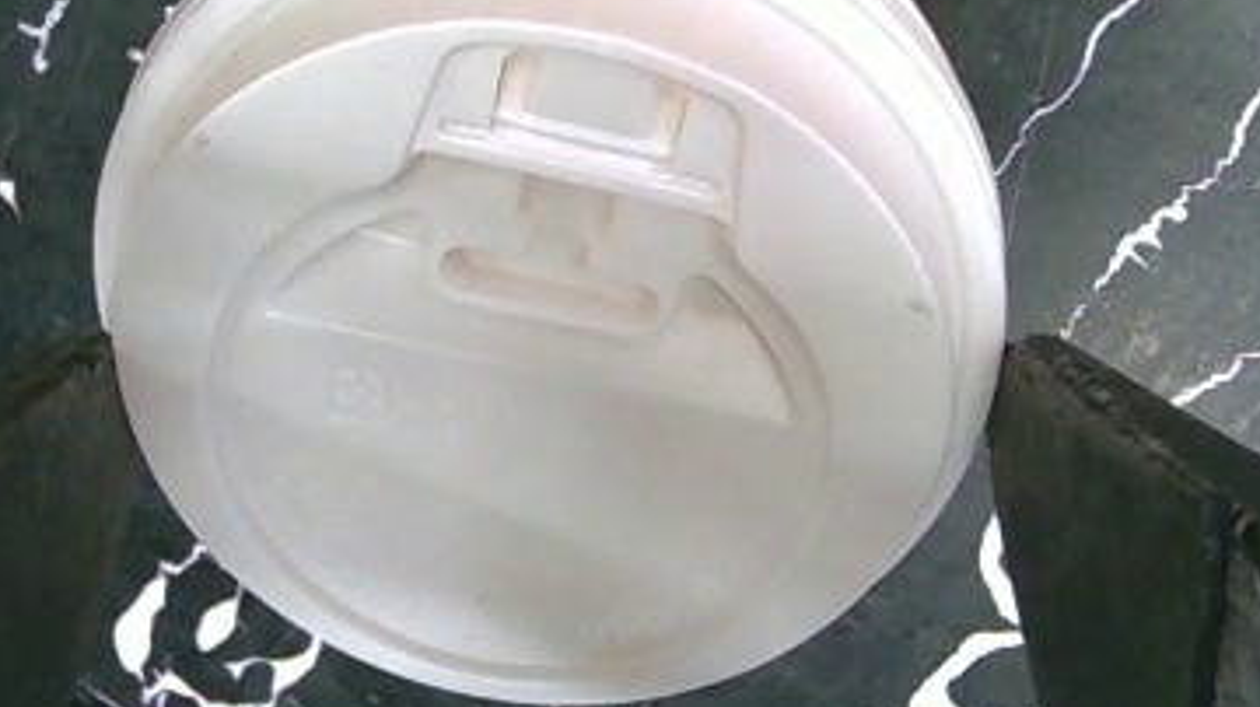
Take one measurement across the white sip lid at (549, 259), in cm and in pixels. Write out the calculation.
Real size ≈ 8.2 cm
Endpoints: (137, 425), (959, 96)
Size in pixels = √((959 - 137)² + (425 - 96)²) = 885 px
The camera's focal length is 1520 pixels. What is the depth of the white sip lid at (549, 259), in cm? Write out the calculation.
Distance = focal length · real size / size in pixels = 1520 · 8.2 / 885 = 14.1 cm
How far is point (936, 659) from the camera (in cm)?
28.1
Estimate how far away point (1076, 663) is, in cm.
12.3
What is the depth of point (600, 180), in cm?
12.2
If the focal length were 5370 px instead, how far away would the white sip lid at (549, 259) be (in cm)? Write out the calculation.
Distance = focal length · real size / size in pixels = 5370 · 8.2 / 885 = 49.8 cm
